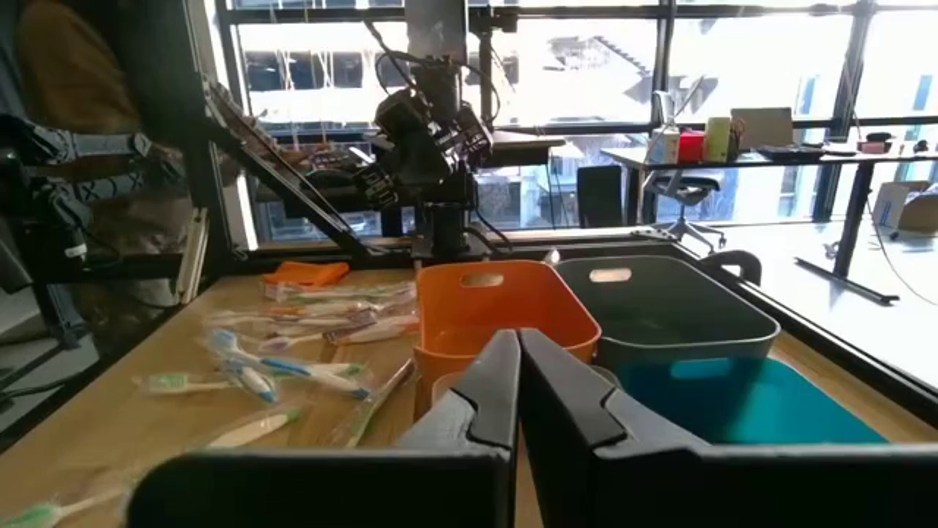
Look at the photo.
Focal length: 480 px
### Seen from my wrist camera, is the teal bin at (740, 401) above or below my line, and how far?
16.7 cm down

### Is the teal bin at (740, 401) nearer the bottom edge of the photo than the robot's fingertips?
yes

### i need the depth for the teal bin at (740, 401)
35.9 cm

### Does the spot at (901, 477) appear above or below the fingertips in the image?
below

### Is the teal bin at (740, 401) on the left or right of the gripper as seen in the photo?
right

